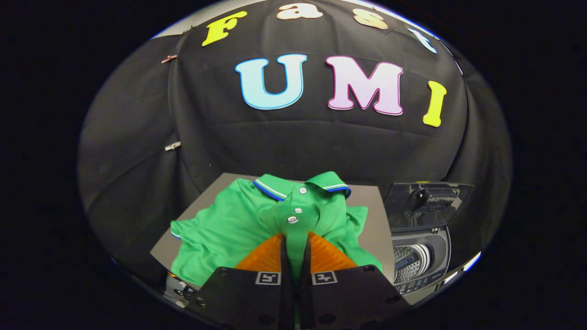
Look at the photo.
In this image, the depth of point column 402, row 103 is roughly 517mm.
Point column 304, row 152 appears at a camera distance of 737mm.
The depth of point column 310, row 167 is 783mm.
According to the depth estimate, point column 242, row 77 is 523mm from the camera.
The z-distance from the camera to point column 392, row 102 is 527mm.
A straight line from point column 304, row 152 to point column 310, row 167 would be 103mm long.
